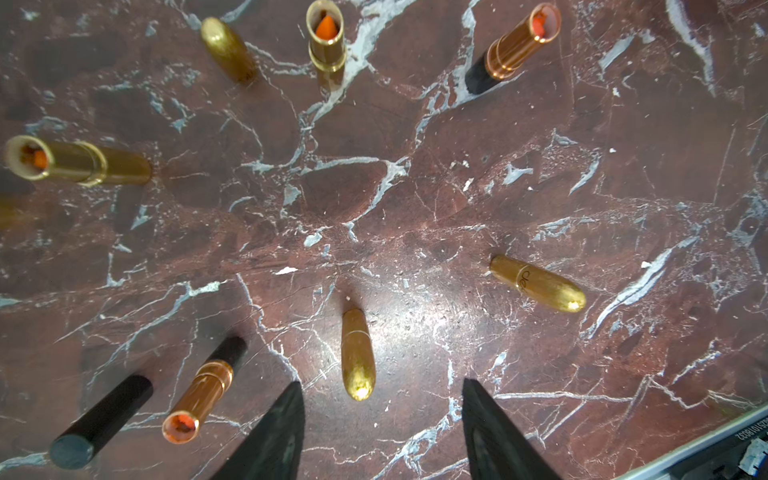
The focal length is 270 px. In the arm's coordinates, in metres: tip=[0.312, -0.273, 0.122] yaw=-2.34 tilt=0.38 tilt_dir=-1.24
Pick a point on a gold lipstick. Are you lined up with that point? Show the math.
Gold lipstick: at (358, 352)
Going straight down, the gripper lands at: (357, 291)
Gap right in the picture ≈ -0.004 m
Gap up in the picture ≈ -0.015 m
Picture right, in the arm's axes = (cos(yaw), sin(yaw)) = (cos(-2.34), sin(-2.34)) = (-0.696, -0.718)
Picture up, in the arm's axes = (-sin(yaw), cos(yaw)) = (0.718, -0.696)
Move = gap right × picture right + gap up × picture up = -0.004 × (-0.696, -0.718) + (-0.015) × (0.718, -0.696) = (-0.008, 0.013) m
Target = tip + move = (0.312, -0.273) + (-0.008, 0.013) = (0.304, -0.260) m
Length of the move = √((-0.008)² + 0.013²) = 0.015 m
Lined up (within 0.02 m)? 0.015 < 0.02, so yes
